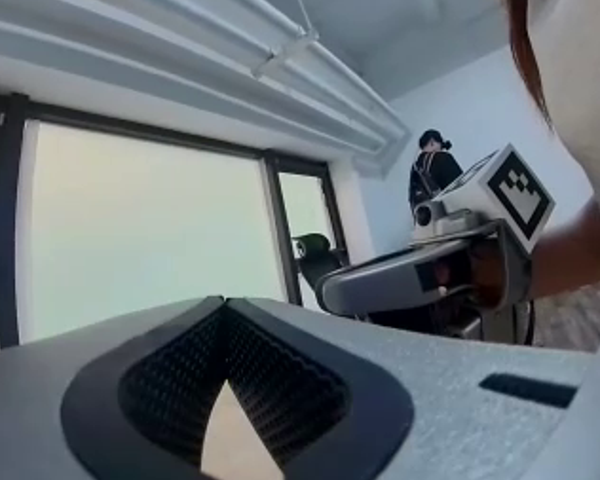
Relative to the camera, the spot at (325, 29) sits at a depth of 8 ft.
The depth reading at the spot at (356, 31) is 9 ft.
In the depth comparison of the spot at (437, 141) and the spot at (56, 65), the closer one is the spot at (56, 65).
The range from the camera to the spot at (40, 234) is 3 ft.
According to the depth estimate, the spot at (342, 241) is 9 ft from the camera.
